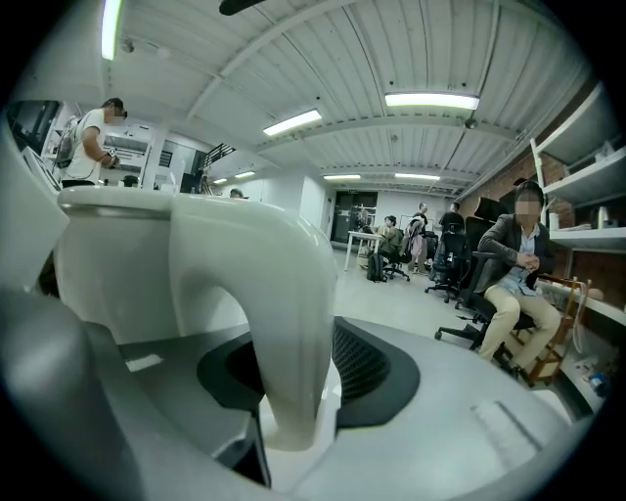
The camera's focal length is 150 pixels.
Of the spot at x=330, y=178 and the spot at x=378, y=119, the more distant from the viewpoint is the spot at x=330, y=178.
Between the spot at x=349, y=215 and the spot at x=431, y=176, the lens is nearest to the spot at x=431, y=176.
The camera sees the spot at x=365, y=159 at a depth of 371 centimetres.
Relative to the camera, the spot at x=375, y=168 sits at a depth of 393 centimetres.
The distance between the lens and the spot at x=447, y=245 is 219 centimetres.
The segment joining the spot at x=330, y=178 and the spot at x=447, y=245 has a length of 375 centimetres.
